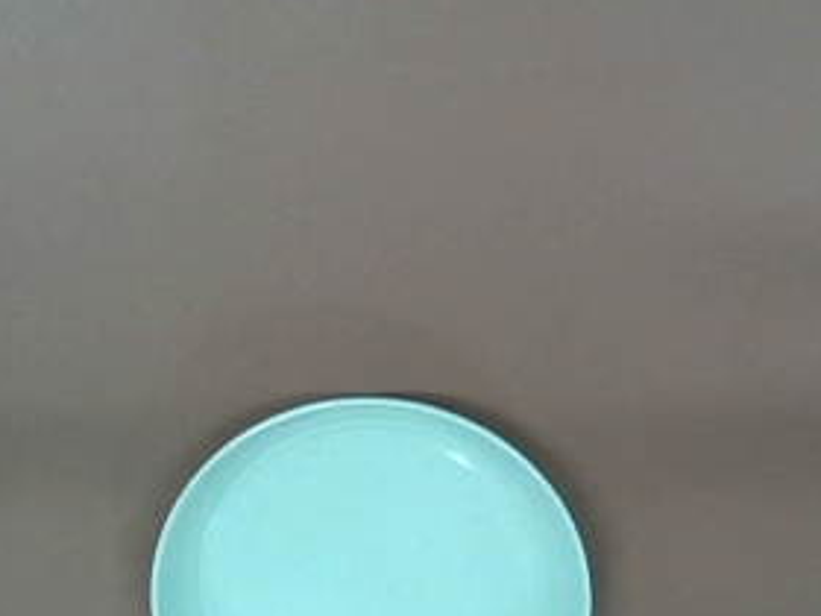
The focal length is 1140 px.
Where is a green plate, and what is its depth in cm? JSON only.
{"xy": [370, 599], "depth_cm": 53.1}
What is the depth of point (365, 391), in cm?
51.2
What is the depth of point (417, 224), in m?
0.496
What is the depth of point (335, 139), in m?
0.487
